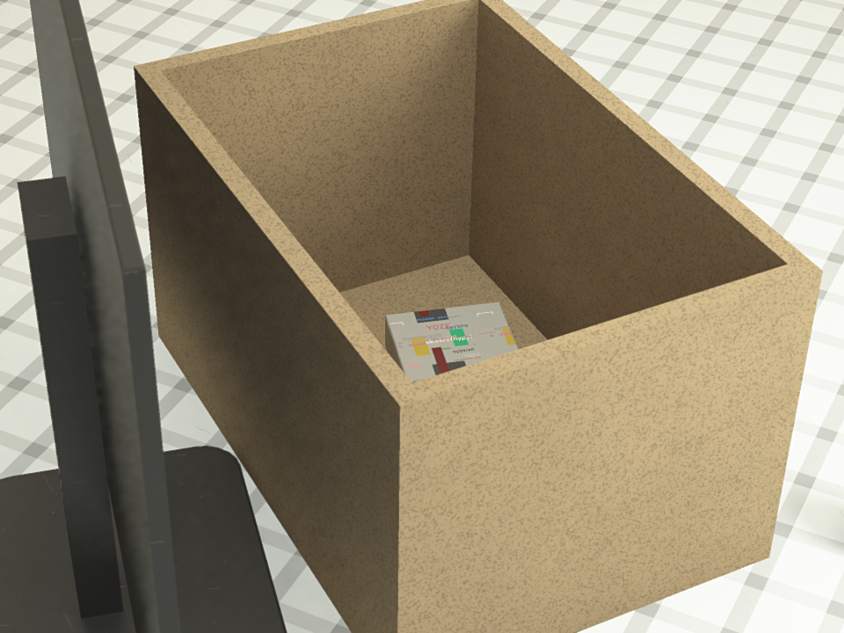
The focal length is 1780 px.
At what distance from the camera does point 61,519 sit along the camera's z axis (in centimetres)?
111.2

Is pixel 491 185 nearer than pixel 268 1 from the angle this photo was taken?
Yes

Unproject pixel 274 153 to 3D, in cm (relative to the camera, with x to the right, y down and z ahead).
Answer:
(-10.1, -11.2, 122.0)

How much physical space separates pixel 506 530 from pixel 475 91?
1.346 ft

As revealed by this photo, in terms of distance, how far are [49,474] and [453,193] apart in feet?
1.209

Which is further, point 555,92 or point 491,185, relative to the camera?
point 491,185

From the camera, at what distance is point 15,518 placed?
1.112 meters

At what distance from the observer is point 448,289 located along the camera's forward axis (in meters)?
1.324

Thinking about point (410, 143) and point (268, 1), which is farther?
point (268, 1)

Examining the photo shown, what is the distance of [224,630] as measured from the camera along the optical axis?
3.411 feet

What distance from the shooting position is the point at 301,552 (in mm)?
1101

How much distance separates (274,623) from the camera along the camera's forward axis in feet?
3.428

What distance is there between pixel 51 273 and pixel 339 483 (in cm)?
20.7

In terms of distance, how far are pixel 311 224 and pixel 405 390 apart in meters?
0.402

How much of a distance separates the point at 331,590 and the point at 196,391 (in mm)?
220

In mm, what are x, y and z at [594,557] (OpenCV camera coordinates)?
(99, 139, 1023)

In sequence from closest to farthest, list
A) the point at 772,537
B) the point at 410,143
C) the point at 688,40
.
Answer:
the point at 772,537
the point at 410,143
the point at 688,40

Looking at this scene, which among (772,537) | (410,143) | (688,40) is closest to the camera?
(772,537)

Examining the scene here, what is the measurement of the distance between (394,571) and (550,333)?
355mm

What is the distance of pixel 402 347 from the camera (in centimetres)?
122.2

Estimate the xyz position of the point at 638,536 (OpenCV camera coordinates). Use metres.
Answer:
(0.126, 0.128, 1.032)

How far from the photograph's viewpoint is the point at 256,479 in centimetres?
114.9

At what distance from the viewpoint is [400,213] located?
130.4cm
